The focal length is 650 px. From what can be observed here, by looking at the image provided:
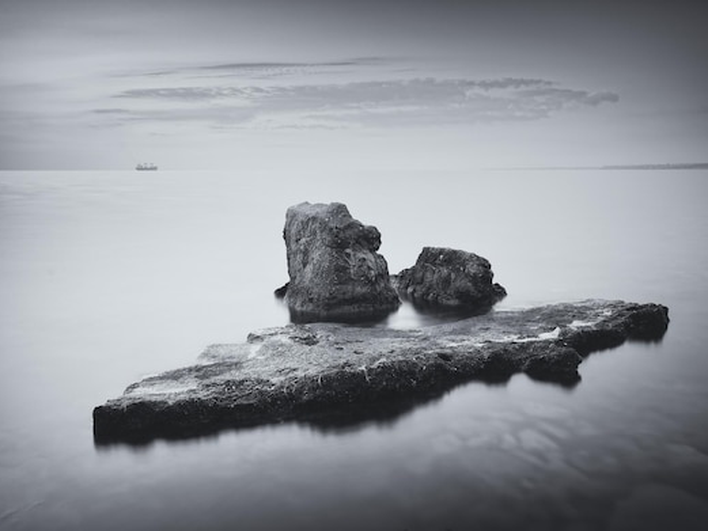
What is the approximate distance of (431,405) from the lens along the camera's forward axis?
30.8 ft

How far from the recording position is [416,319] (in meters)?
13.9

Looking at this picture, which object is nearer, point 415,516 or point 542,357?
point 415,516

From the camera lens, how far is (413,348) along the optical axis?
10341mm

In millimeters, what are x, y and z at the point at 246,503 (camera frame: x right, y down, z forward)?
(-1172, 2599, 7103)

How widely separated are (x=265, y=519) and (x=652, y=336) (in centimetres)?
925

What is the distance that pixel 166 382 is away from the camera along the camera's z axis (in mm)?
9156

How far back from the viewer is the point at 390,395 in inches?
373

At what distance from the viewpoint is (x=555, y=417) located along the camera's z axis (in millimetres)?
9139

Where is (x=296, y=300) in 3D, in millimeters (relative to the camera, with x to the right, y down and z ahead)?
(-1337, 832, 15235)

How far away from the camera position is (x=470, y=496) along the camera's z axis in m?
7.11

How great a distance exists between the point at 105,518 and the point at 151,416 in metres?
1.78

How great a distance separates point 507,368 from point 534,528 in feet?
13.5

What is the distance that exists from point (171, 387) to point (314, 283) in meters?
6.09

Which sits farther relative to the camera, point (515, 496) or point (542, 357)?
point (542, 357)

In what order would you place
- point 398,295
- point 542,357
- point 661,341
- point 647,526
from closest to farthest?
point 647,526 < point 542,357 < point 661,341 < point 398,295

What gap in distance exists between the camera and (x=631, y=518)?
6615mm

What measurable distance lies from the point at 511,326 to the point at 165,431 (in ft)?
21.1

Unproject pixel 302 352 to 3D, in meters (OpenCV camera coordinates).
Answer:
(-0.81, 1.36, 10.13)

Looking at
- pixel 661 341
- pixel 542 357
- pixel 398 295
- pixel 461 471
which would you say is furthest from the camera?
pixel 398 295

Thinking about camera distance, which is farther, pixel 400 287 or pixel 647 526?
pixel 400 287

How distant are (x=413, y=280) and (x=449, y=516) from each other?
32.4ft

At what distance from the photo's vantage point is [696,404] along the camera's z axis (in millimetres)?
9636
